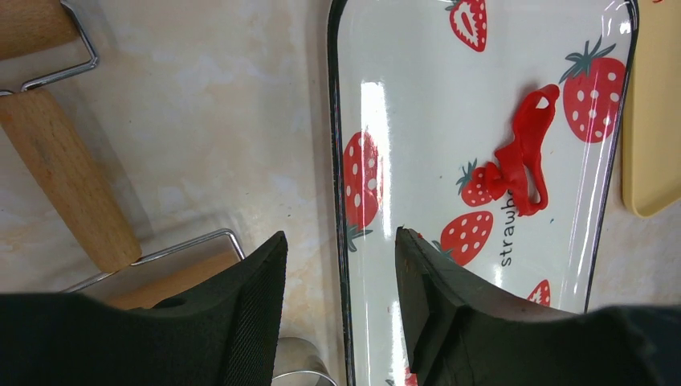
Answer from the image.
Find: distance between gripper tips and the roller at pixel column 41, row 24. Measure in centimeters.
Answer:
15.0 centimeters
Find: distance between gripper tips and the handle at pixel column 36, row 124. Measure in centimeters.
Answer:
14.1 centimeters
